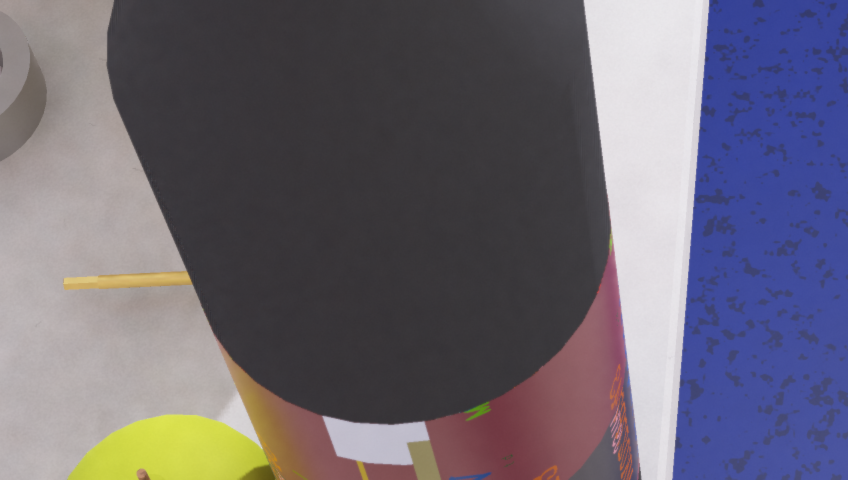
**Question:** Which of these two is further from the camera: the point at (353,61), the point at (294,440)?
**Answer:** the point at (294,440)

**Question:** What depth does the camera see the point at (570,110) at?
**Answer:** 44 cm

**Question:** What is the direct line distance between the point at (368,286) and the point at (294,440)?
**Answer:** 8 cm

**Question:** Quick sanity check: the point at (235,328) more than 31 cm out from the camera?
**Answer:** yes

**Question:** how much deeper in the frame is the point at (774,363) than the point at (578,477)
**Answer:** 94 cm

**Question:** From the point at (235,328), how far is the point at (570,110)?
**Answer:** 8 cm

